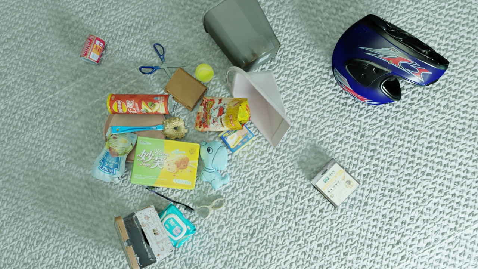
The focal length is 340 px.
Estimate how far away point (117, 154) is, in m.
1.163
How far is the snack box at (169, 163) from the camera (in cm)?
115.1
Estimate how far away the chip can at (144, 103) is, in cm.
118.4
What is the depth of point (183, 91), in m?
1.212
